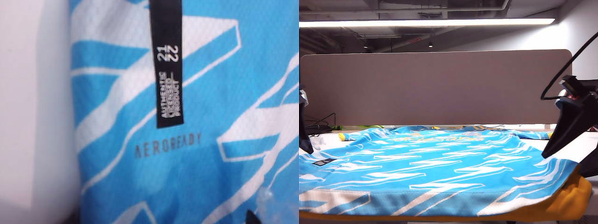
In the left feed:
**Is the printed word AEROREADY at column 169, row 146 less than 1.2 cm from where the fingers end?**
no

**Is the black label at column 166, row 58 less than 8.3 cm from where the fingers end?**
yes

